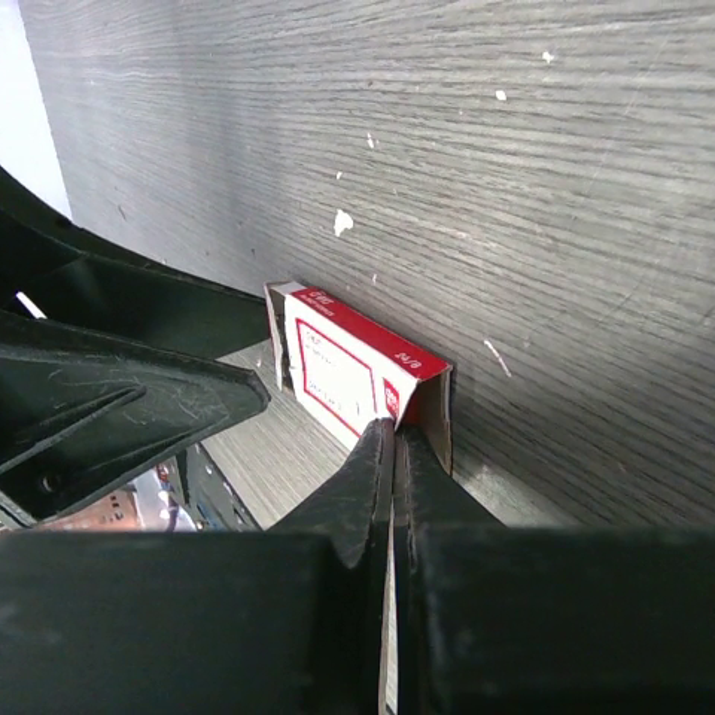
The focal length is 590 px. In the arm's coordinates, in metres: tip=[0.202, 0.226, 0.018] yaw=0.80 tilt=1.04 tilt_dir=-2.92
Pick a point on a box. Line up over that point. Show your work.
Box: at (356, 373)
Going straight down, the gripper lands at: (424, 424)
Gap right in the image ≈ -0.015 m
Gap up in the image ≈ 0.012 m
Image right, in the arm's axes = (cos(yaw), sin(yaw)) = (cos(0.80), sin(0.80)) = (0.697, 0.717)
Image up, in the arm's axes = (-sin(yaw), cos(yaw)) = (-0.717, 0.697)
Move = gap right · image right + gap up · image up = -0.015 · (0.697, 0.717) + 0.012 · (-0.717, 0.697) = (-0.019, -0.002) m
Target = tip + move = (0.202, 0.226) + (-0.019, -0.002) = (0.183, 0.224) m
Distance to move = √((-0.019)² + (-0.002)²) = 0.019 m
Lined up to begin with (within 0.02 m)? 0.019 < 0.02, so yes
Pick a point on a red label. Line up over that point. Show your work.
Red label: at (416, 361)
Going straight down, the gripper lands at: (424, 424)
Gap right in the image ≈ 0.005 m
Gap up in the image ≈ 0.020 m
Image right, in the arm's axes = (cos(yaw), sin(yaw)) = (cos(0.80), sin(0.80)) = (0.697, 0.717)
Image up, in the arm's axes = (-sin(yaw), cos(yaw)) = (-0.717, 0.697)
Move = gap right · image right + gap up · image up = 0.005 · (0.697, 0.717) + 0.020 · (-0.717, 0.697) = (-0.011, 0.018) m
Target = tip + move = (0.202, 0.226) + (-0.011, 0.018) = (0.191, 0.244) m
Distance to move = √((-0.011)² + 0.018²) = 0.021 m
Lined up to begin with (within 0.02 m)? 0.021 ≥ 0.02, so no
